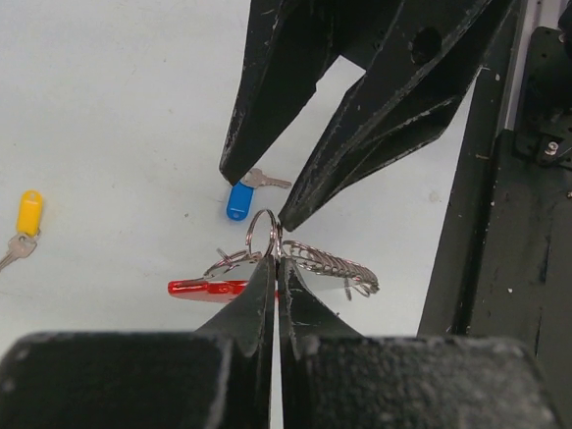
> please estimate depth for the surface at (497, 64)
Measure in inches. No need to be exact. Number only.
19
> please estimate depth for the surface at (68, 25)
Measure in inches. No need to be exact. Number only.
19
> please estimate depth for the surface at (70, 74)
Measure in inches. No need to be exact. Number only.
18
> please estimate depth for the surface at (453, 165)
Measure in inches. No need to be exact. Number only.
17
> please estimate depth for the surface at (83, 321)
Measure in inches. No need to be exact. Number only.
14
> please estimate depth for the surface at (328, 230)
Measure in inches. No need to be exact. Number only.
15
